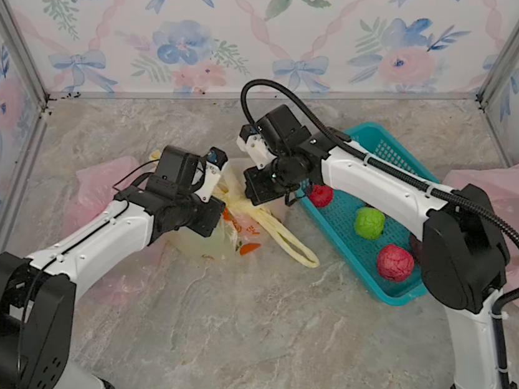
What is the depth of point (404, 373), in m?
0.81
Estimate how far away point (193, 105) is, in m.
1.22
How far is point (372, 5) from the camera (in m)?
1.07
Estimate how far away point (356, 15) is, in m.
1.09
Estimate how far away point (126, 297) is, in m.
0.89
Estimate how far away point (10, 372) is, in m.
0.45
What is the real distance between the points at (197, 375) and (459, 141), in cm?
81.3
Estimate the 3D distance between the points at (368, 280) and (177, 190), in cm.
37.6
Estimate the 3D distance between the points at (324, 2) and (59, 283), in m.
0.85
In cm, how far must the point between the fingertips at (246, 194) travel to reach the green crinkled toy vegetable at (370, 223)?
25.5
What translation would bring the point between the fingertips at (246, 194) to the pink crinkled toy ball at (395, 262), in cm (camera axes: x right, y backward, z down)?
27.9, 5.6, 12.3
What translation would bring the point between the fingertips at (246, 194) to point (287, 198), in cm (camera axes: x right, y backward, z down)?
7.1, 10.9, -0.4
